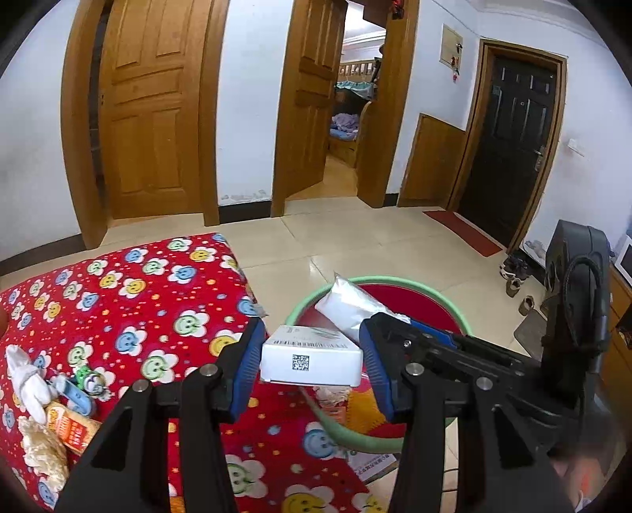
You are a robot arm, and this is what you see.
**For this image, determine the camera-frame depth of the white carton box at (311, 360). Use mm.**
About 101mm from the camera.

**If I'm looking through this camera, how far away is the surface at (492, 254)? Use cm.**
Estimated at 166.4cm.

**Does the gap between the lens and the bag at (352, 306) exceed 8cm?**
Yep.

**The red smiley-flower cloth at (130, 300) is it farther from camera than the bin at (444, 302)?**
Nope.

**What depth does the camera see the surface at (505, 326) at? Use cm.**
100.4cm.

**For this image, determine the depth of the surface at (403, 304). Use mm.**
The surface at (403, 304) sits about 352mm away.

